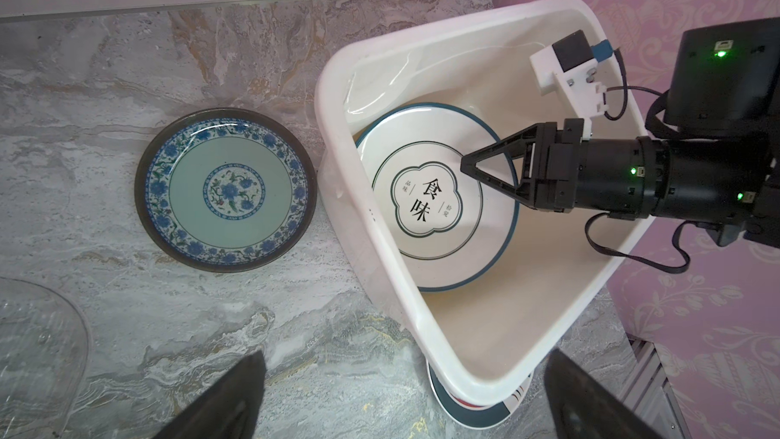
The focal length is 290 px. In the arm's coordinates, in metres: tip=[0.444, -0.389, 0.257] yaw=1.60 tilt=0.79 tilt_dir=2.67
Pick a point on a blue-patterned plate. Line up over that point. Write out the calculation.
Blue-patterned plate: at (225, 177)
Spot straight below the gripper: (301, 300)
Offset right in the picture ≈ -0.081 m
Offset up in the picture ≈ 0.114 m
Picture right, in the arm's axes = (cos(yaw), sin(yaw)) = (cos(1.60), sin(1.60)) = (-0.029, 1.000)
Picture up, in the arm's axes = (-sin(yaw), cos(yaw)) = (-1.000, -0.029)
Move = offset right · picture right + offset up · picture up = -0.081 · (-0.029, 1.000) + 0.114 · (-1.000, -0.029) = (-0.112, -0.084) m
Goal = tip + move = (0.444, -0.389) + (-0.112, -0.084) = (0.332, -0.473) m
Distance to move = √((-0.112)² + (-0.084)²) = 0.140 m
Lined up before moving (within 0.02 m)? 0.140 ≥ 0.02, so no
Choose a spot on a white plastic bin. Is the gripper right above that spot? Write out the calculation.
White plastic bin: at (486, 330)
Spot straight below the gripper: (301, 300)
Offset right in the picture ≈ 0.127 m
Offset up in the picture ≈ -0.016 m
Picture right, in the arm's axes = (cos(yaw), sin(yaw)) = (cos(1.60), sin(1.60)) = (-0.029, 1.000)
Picture up, in the arm's axes = (-sin(yaw), cos(yaw)) = (-1.000, -0.029)
Move = offset right · picture right + offset up · picture up = 0.127 · (-0.029, 1.000) + (-0.016) · (-1.000, -0.029) = (0.012, 0.127) m
Goal = tip + move = (0.444, -0.389) + (0.012, 0.127) = (0.456, -0.262) m
Distance to move = √(0.012² + 0.127²) = 0.128 m
Lined up (within 0.02 m)? 0.128 ≥ 0.02, so no
